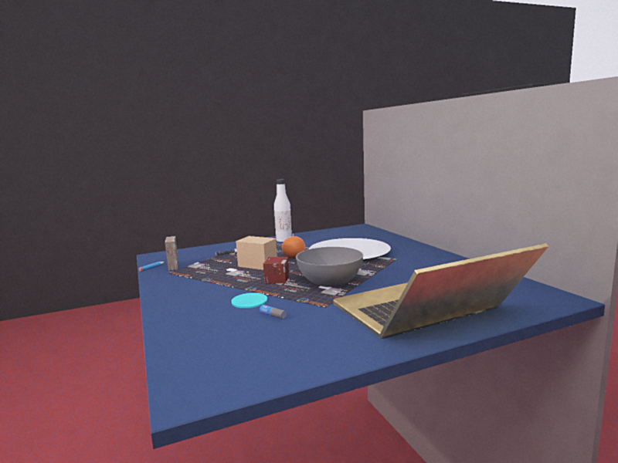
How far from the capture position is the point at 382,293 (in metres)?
1.020

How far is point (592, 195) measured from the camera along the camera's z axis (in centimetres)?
92.7

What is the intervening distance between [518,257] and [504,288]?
0.109 metres

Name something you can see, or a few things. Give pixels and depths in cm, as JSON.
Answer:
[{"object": "bottle", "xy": [282, 213], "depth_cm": 159.1}, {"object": "laptop", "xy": [441, 292], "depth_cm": 77.5}, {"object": "box", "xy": [276, 270], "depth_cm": 114.5}]

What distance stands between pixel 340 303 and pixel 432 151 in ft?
2.250

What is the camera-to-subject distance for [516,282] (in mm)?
875

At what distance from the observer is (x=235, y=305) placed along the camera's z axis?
1.013 metres

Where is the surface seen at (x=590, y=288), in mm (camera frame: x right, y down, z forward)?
(631, 127, 957)

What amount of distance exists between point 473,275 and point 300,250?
0.665 m

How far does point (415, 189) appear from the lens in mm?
1503

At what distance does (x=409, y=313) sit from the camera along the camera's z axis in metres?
0.788

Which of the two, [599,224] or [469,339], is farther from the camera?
[599,224]

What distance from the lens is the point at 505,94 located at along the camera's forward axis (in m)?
1.102

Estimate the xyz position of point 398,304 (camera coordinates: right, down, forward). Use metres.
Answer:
(0.157, 0.128, 0.751)

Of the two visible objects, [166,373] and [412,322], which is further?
[412,322]

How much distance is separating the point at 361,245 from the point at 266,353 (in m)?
0.762

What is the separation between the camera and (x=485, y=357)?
1291mm

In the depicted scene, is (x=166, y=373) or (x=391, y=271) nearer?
(x=166, y=373)
